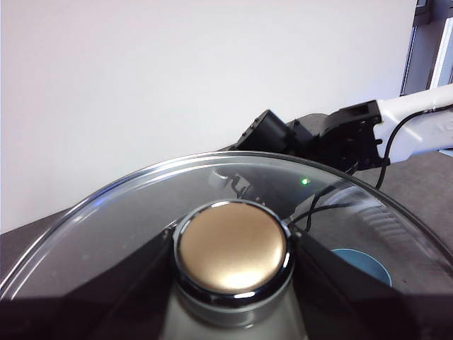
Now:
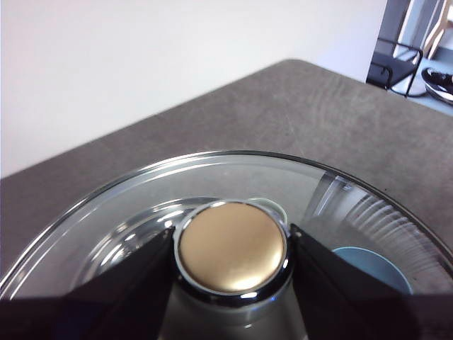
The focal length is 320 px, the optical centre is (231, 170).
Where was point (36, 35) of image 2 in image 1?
[123, 99]
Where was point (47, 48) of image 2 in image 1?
[129, 108]
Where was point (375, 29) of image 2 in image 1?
[395, 86]
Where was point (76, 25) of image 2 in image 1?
[150, 92]
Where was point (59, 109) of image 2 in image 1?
[132, 151]
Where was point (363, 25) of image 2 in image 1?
[384, 84]
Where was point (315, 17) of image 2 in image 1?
[336, 80]
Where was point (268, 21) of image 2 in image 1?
[294, 85]
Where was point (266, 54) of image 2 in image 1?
[293, 111]
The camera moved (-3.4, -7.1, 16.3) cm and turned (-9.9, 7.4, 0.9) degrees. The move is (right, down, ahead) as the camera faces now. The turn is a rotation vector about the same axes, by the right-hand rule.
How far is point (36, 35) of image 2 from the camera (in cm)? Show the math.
In image 1: (123, 99)
Lens distortion: small
Corrected for the turn = (123, 99) rotated by (9.9, -7.4, -0.9) degrees = (65, 34)
Parallax in x = 65 − 36 = 29 px
Pixels from centre = 65 − 231 = -166 px
Depth = (focal length × move right − pixels from centre × move ahead) / parallax = (320 × (-3.4) − (-166) × 16.3) / 29 = (-1088 − (-2705.8)) / 29 = 1617.8 / 29 = 55.8 cm
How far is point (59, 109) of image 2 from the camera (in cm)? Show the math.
In image 1: (132, 151)
Lens distortion: small
Corrected for the turn = (132, 151) rotated by (9.9, -7.4, -0.9) degrees = (80, 94)
Parallax in x = 80 − 59 = 21 px
Pixels from centre = 80 − 231 = -151 px
Depth = (focal length × move right − pixels from centre × move ahead) / parallax = (320 × (-3.4) − (-151) × 16.3) / 21 = (-1088 − (-2461.3)) / 21 = 1373.3 / 21 = 65.4 cm
